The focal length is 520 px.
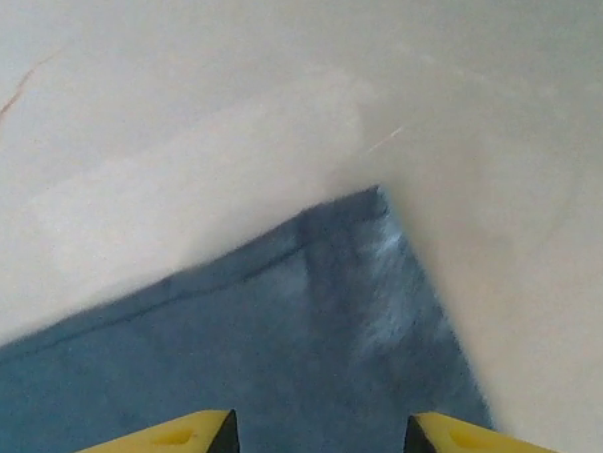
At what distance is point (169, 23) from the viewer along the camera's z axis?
0.413 ft

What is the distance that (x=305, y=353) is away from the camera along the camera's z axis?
0.433 feet

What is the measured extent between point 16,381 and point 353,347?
3.94 inches

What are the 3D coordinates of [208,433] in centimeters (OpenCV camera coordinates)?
(-1.4, 3.2, 7.9)

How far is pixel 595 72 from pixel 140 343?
12.7 cm

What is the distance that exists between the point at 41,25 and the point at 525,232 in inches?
4.99

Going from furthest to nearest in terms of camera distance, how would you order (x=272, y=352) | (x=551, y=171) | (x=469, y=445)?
1. (x=272, y=352)
2. (x=551, y=171)
3. (x=469, y=445)

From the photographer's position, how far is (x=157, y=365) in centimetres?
14.1

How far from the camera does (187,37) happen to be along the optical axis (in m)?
0.126

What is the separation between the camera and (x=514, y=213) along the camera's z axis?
11.7 cm

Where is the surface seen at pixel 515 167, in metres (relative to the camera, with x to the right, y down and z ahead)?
(0.047, -0.013, 0.115)

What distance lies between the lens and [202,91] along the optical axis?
0.127 m

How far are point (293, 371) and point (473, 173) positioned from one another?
0.066 meters

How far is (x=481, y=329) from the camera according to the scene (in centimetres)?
12.2

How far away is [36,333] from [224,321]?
5.7 cm

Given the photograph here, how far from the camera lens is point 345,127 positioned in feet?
0.398

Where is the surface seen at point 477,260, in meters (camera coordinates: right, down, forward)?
(0.041, 0.008, 0.120)

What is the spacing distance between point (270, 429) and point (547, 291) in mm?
78

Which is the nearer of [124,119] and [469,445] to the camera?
[469,445]

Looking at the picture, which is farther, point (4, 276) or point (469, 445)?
point (4, 276)

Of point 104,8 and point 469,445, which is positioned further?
point 104,8

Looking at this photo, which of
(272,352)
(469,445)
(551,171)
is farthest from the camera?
(272,352)

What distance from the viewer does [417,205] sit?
0.396 ft
